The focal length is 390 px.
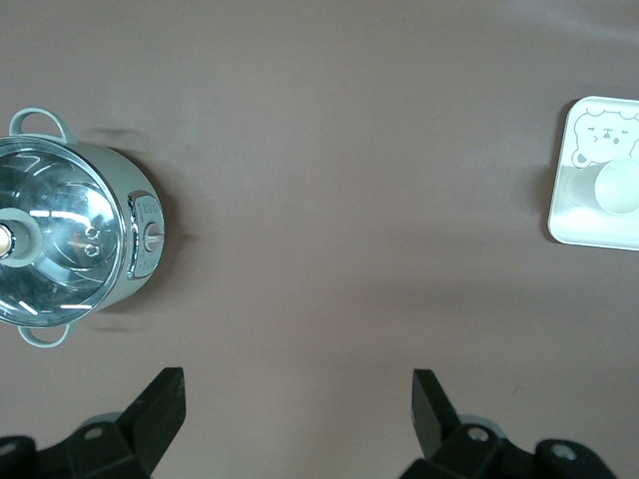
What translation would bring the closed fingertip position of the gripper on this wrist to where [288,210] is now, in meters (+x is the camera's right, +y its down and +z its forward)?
(-0.044, -0.115, 0.441)

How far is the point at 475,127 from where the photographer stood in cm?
58.4

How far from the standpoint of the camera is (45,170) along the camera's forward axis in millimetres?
507

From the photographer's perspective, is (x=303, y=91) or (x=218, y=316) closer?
(x=303, y=91)

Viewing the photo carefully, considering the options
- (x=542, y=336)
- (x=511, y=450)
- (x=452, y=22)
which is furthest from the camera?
(x=542, y=336)

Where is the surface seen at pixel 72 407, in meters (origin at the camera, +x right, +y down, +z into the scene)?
(-0.427, 0.280, 0.654)

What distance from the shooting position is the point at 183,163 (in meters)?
0.599

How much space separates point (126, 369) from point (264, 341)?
0.784 ft

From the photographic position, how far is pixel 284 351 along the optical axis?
0.636m

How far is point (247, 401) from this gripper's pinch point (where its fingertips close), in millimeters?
537

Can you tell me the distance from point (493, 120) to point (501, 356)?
14.84 inches

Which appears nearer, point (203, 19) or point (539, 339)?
point (203, 19)

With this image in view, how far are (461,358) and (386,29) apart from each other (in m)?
0.527

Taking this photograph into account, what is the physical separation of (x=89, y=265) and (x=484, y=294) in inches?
23.49

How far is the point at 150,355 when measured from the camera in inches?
25.21

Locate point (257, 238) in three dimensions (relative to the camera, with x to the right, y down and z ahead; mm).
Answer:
(-103, -9, 612)

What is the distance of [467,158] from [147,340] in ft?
1.940

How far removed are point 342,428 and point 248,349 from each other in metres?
0.210

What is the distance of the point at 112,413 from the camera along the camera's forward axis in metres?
0.654

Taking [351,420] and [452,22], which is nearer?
[452,22]

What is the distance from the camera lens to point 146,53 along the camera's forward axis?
57.8 centimetres

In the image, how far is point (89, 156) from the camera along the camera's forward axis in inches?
19.17

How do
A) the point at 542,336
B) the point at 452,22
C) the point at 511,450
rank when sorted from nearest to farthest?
1. the point at 511,450
2. the point at 452,22
3. the point at 542,336

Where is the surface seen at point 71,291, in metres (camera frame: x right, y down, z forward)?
(-0.354, 0.068, 0.540)

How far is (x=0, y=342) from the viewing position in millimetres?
641

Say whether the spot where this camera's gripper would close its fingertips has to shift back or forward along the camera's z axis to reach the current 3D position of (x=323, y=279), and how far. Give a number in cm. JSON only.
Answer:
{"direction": "forward", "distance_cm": 45.5}

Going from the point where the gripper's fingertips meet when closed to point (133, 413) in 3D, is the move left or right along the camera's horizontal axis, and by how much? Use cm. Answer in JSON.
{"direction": "left", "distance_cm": 4.8}
